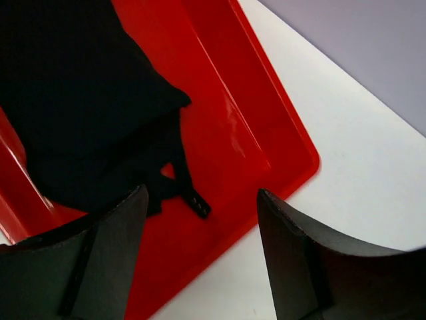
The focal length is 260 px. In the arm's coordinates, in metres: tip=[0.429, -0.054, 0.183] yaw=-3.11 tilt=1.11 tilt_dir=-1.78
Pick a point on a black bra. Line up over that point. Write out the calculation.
Black bra: pixel (87, 100)
Spot straight below the gripper: (144, 199)
Offset right in the picture ≈ -0.068 m
Offset up in the picture ≈ 0.093 m
Picture right, in the arm's axes = (cos(yaw), sin(yaw)) = (cos(-3.11), sin(-3.11)) = (-1.000, -0.032)
Picture up, in the arm's axes = (-sin(yaw), cos(yaw)) = (0.032, -1.000)
Move = offset right · picture right + offset up · picture up = -0.068 · (-1.000, -0.032) + 0.093 · (0.032, -1.000) = (0.071, -0.091) m
Target = tip + move = (0.429, -0.054) + (0.071, -0.091) = (0.500, -0.145) m
Distance to move = √(0.071² + (-0.091)²) = 0.115 m
Lined up to begin with (within 0.02 m)? 0.115 ≥ 0.02, so no
